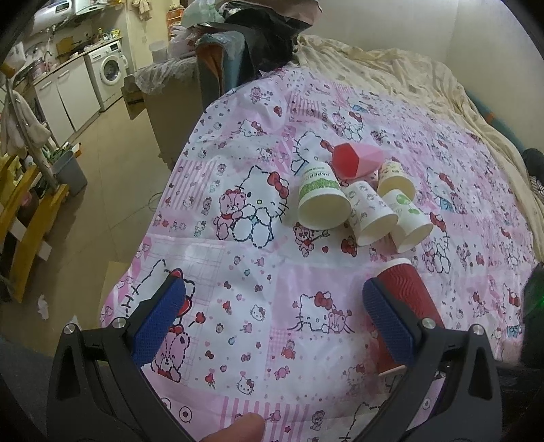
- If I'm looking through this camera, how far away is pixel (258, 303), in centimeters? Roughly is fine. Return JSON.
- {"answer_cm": 22}
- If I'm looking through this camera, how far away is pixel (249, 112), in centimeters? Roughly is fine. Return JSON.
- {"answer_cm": 41}
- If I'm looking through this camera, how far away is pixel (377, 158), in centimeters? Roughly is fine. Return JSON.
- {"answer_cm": 34}
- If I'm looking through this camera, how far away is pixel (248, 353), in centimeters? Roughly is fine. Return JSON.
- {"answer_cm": 18}
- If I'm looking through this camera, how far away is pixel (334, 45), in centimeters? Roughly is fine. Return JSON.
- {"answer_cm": 104}
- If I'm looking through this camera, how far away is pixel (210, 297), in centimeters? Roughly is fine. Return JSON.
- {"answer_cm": 21}
